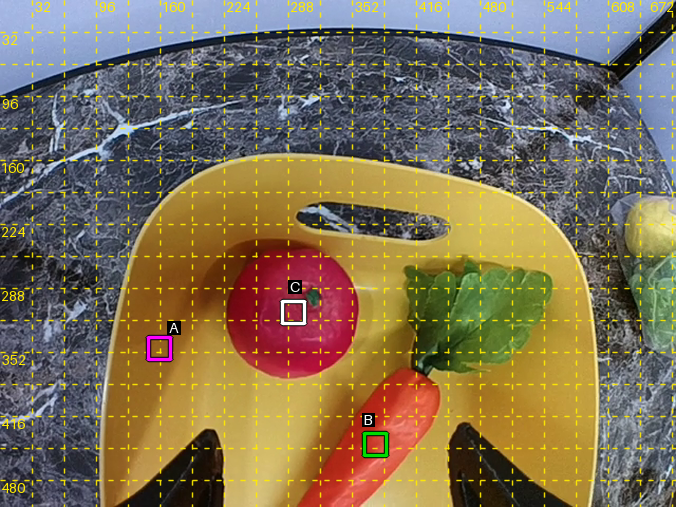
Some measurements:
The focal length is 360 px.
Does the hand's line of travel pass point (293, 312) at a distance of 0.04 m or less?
yes
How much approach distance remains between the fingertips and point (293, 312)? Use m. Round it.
0.08 m
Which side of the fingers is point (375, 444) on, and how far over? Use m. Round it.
right: 0.02 m
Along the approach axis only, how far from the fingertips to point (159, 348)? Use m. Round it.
0.06 m
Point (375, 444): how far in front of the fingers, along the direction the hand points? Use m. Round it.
0.06 m
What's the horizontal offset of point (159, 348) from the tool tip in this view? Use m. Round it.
left: 0.08 m
